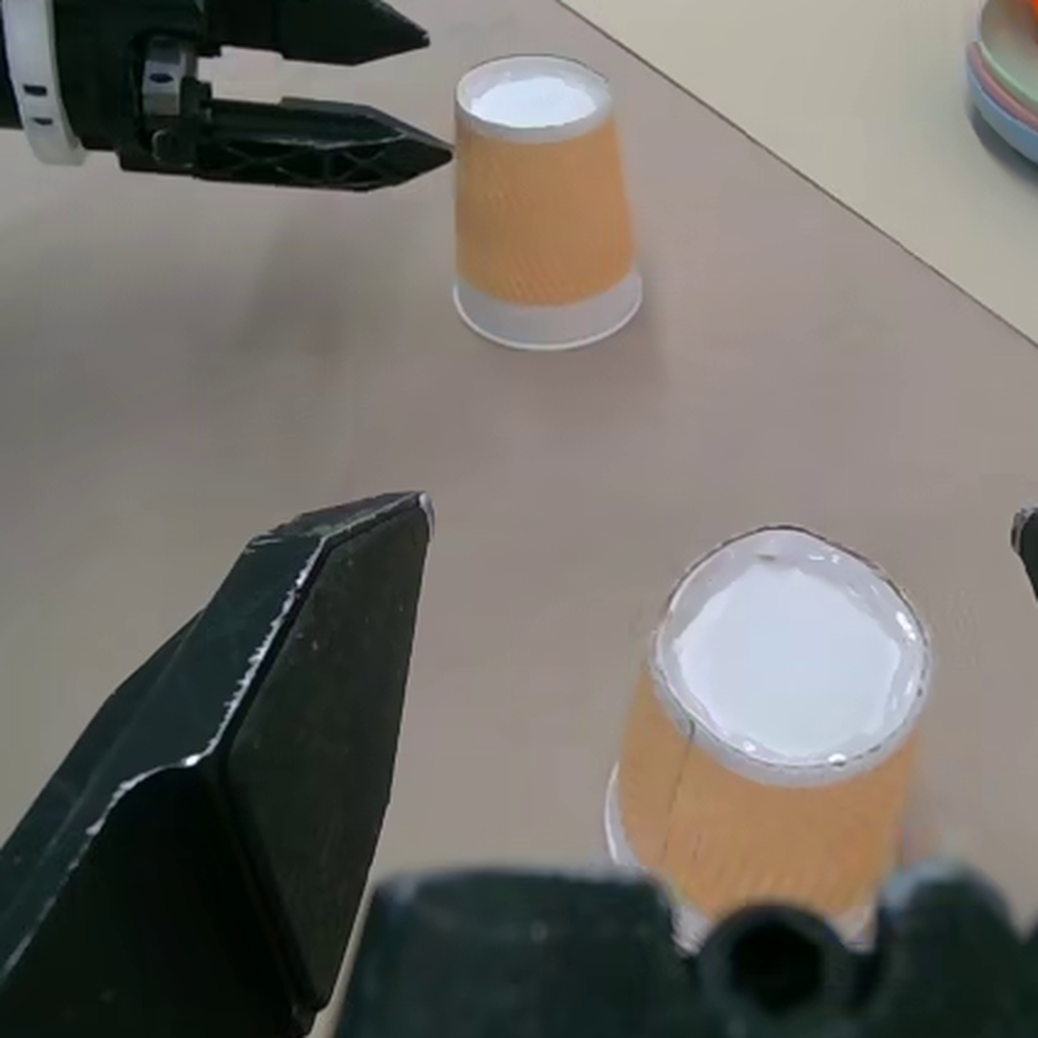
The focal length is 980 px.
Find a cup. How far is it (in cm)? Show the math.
Location: (545, 239)
Edge pixels: (548, 57), (548, 349)
Size in pixels = 349 - 57 = 292 px
Actual size: about 10.2 cm
Depth = focal length * actual size / size in pixels = 980 * 10.2 / 292 = 34.2 cm
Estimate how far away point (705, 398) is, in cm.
35.0
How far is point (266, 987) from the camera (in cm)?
6.5
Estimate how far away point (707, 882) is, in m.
0.201
